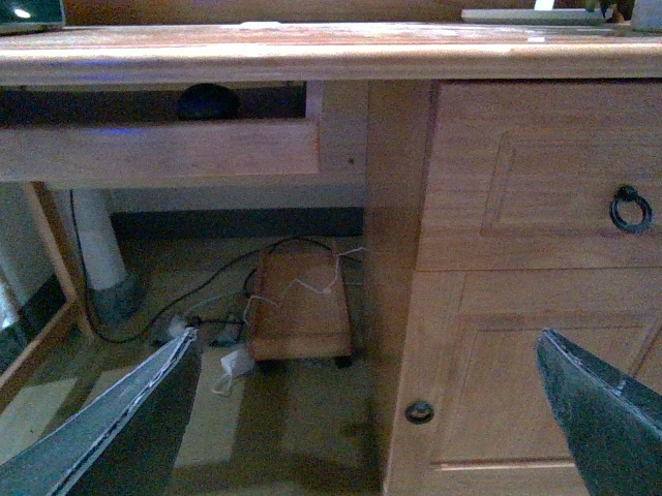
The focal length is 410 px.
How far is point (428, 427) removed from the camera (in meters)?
0.597

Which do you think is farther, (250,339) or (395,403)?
(250,339)

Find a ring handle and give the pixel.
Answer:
(630, 208)

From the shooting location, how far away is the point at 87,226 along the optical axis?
43.69 inches

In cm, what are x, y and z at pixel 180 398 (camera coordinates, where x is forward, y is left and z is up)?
(8.9, 3.3, -3.2)

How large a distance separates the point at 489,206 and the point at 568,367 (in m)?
0.341

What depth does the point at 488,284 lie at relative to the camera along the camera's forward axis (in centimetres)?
46.0

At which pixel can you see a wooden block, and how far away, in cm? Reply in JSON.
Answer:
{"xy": [299, 309], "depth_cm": 118.1}

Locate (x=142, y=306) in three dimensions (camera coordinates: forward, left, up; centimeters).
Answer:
(132.9, 61.2, -17.3)

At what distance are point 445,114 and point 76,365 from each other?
1.186 meters

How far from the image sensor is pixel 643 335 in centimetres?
51.2

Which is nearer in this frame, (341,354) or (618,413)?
(618,413)

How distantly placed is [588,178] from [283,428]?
2.655ft

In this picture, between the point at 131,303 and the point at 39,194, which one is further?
the point at 131,303

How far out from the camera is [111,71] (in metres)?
0.317

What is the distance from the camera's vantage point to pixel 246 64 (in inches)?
12.58

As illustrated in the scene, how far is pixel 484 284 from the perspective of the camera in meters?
0.460

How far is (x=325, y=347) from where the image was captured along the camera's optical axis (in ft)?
3.566

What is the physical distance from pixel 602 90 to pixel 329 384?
2.904ft
